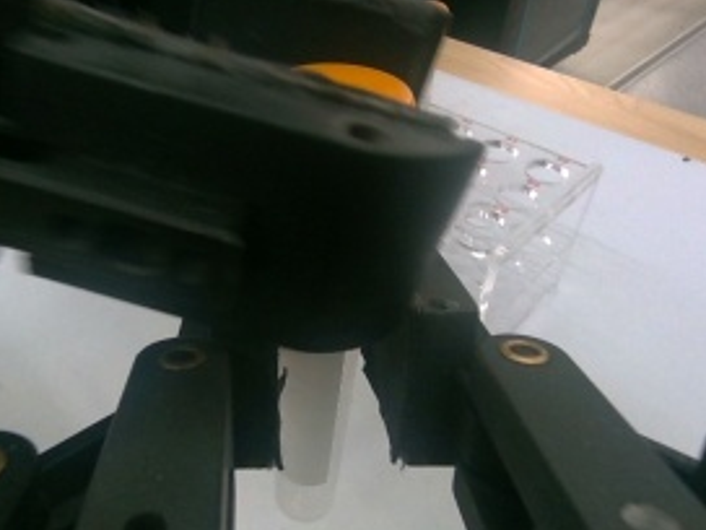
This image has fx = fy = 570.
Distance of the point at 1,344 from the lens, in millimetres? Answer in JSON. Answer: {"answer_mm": 256}
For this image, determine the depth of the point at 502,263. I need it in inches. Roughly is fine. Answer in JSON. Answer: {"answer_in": 8}
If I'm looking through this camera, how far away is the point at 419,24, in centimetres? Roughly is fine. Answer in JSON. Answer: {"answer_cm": 9}
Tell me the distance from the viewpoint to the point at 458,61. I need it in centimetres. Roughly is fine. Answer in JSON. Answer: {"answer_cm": 53}
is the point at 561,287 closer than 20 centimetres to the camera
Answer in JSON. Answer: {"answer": false}
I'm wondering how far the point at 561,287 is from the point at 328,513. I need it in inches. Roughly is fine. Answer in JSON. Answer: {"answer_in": 7}
